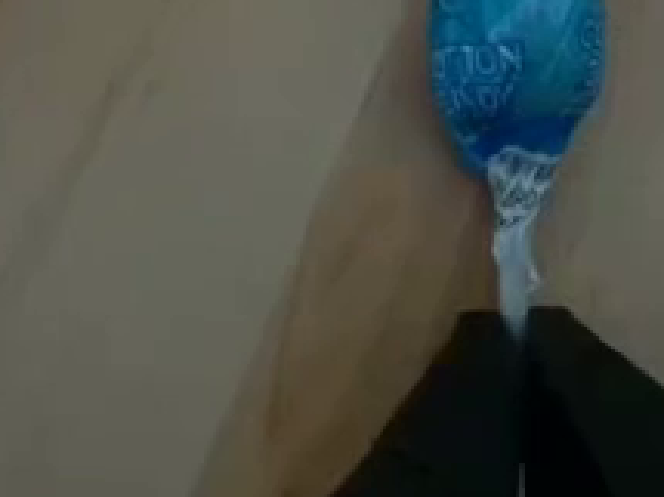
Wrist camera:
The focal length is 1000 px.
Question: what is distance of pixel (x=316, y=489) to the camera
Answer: ~4.4 inches

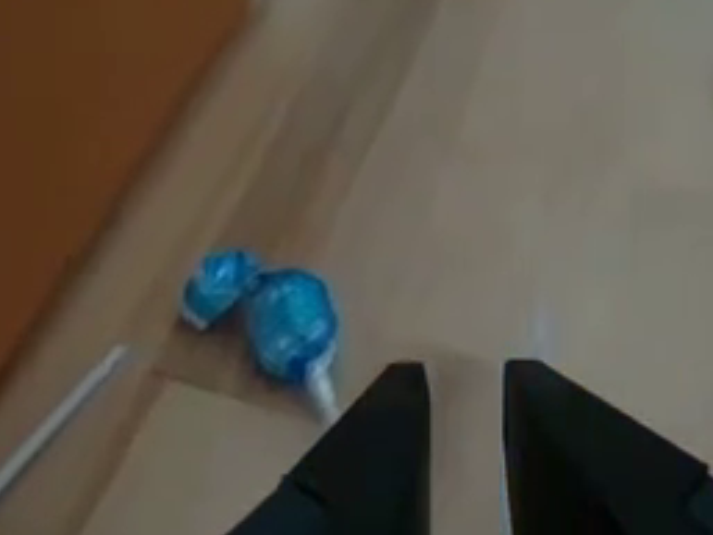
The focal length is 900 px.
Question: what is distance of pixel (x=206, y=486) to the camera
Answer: ~7.2 inches

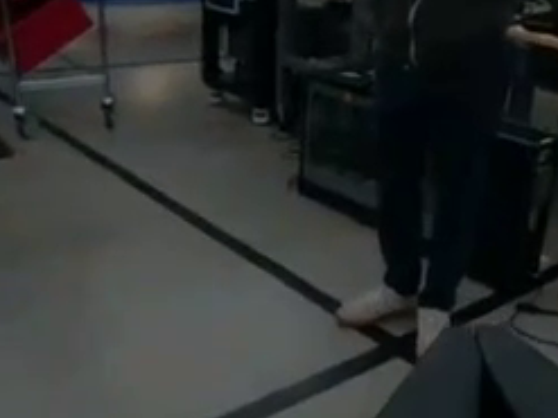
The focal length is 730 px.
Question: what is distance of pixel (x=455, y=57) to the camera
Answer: ~65.2 inches

